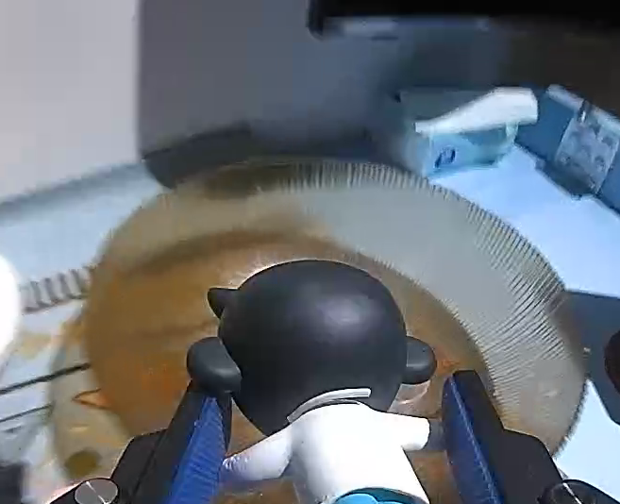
By my estimate, the spot at pixel (x=548, y=477) is 8.0 cm from the camera.
The spot at pixel (x=113, y=43) sits 38.5 cm from the camera.
From the camera, the spot at pixel (x=190, y=296) is more distant than the spot at pixel (x=463, y=437) by 25.6 cm.
In terms of distance to the camera, between the spot at pixel (x=48, y=451) and the spot at pixel (x=28, y=99) the larger belongs to the spot at pixel (x=28, y=99).
By my estimate, the spot at pixel (x=43, y=241) is 40.2 cm from the camera.
